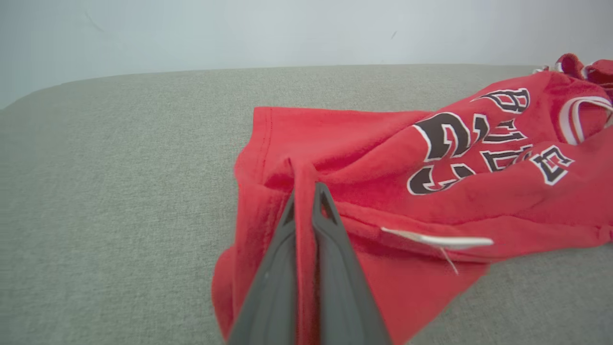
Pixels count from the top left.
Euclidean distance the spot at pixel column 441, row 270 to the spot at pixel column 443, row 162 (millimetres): 77
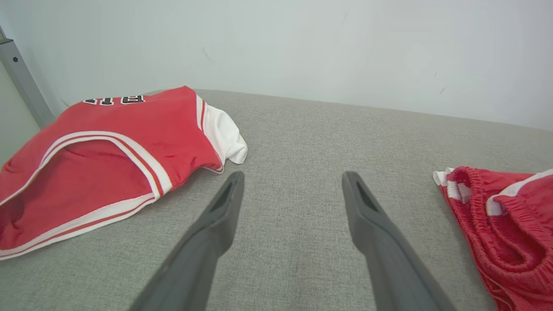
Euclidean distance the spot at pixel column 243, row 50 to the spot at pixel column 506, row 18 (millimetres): 550
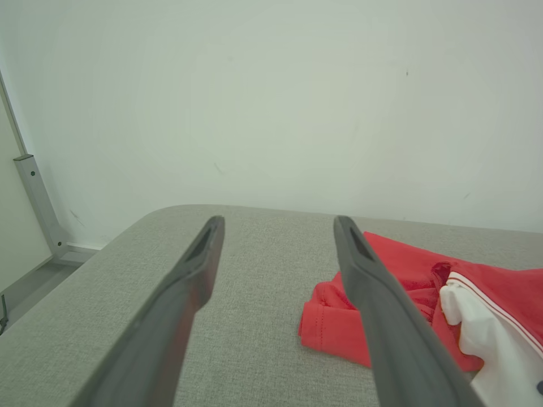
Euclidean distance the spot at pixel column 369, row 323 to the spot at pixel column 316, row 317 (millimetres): 174
